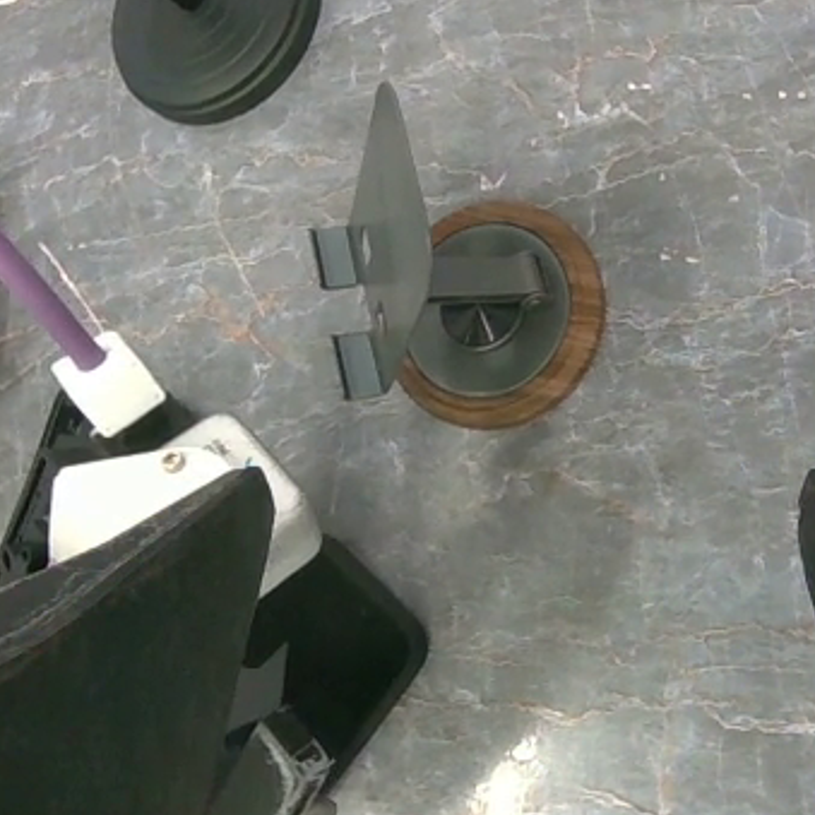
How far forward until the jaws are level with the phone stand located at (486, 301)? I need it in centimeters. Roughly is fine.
16 cm
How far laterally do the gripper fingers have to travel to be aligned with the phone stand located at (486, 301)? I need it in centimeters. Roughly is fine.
left: 2 cm
